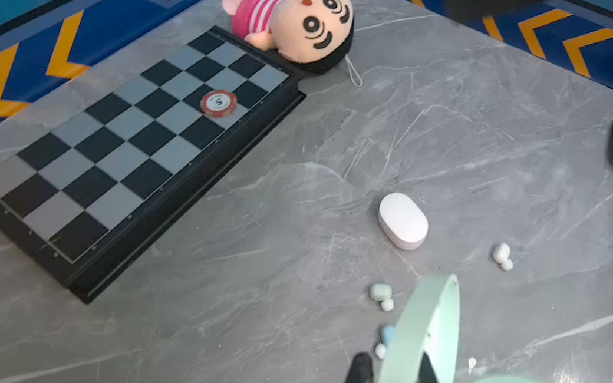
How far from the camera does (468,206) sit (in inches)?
17.35

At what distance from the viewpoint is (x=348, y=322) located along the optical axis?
38.9 centimetres

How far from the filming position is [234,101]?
0.494 m

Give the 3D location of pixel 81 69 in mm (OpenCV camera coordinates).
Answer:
(-304, -164, 623)

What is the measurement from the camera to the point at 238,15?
1.860 feet

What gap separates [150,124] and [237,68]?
12.2cm

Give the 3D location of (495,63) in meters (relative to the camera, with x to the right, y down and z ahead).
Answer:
(0.299, -0.190, 0.566)

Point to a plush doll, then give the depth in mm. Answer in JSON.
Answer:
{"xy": [297, 22], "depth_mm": 507}

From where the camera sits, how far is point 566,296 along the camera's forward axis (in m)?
0.377

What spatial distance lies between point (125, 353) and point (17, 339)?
3.58 inches

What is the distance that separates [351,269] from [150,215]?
0.202 meters

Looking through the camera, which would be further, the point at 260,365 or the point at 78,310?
the point at 78,310

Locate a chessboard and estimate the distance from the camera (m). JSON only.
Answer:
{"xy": [132, 157], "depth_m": 0.460}

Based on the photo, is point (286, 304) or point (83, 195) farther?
point (83, 195)

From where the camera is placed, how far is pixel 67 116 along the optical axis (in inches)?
21.69

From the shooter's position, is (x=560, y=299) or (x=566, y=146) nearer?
(x=560, y=299)

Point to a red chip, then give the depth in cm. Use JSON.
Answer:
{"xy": [219, 103], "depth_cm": 49.2}

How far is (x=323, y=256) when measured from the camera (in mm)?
425

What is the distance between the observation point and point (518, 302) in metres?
0.380

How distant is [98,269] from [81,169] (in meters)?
0.103
